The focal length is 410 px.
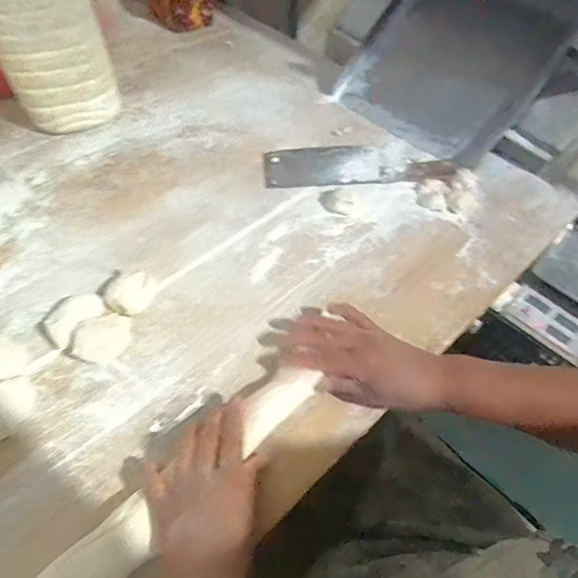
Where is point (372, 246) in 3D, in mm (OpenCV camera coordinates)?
(116, -60, 570)

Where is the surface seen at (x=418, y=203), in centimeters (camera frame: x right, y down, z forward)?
(19.5, -12.8, 61.5)

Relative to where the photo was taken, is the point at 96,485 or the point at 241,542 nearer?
the point at 241,542

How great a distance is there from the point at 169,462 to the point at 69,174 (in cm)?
46.0

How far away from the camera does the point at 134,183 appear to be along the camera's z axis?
627mm

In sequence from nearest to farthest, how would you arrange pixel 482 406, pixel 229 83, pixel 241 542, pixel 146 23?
pixel 241 542 < pixel 482 406 < pixel 229 83 < pixel 146 23

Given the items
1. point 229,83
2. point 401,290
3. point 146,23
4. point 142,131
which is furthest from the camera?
point 146,23

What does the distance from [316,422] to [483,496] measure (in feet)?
0.687

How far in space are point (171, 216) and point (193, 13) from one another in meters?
0.574

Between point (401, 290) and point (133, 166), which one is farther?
point (133, 166)

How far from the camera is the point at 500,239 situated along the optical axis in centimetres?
58.3

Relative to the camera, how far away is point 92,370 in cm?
45.5

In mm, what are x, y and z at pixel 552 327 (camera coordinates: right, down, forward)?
(593, 87, 918)

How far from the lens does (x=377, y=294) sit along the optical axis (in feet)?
1.708

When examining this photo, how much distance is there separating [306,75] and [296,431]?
2.287ft

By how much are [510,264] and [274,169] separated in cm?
37.4

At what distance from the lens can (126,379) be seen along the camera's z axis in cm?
44.8

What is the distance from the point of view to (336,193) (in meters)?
0.610

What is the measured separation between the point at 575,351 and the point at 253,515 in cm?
85.7

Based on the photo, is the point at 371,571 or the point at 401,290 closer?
the point at 371,571

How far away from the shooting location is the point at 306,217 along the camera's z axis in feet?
1.958

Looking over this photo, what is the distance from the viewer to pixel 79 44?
60.0 centimetres

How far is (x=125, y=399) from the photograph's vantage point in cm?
43.6
